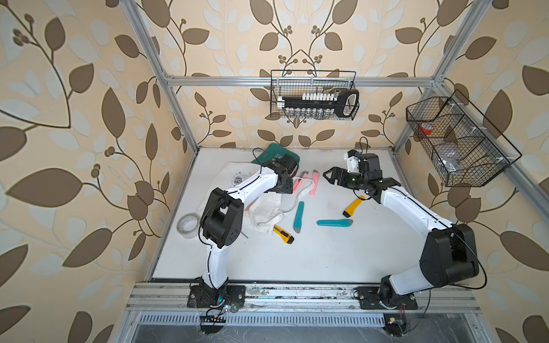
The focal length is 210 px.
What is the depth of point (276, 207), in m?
0.975
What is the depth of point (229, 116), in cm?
109.1
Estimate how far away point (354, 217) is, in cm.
95.8
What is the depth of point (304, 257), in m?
0.852
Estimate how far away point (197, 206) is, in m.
0.766
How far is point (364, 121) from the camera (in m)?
1.116
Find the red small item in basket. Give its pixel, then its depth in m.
(425, 128), 0.893 m
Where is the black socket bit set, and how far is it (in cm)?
(344, 103), 85.1 cm
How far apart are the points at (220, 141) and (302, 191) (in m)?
0.576
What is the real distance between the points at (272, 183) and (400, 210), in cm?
36.5
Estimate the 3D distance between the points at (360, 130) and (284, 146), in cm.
43.9
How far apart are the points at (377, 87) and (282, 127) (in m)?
0.494
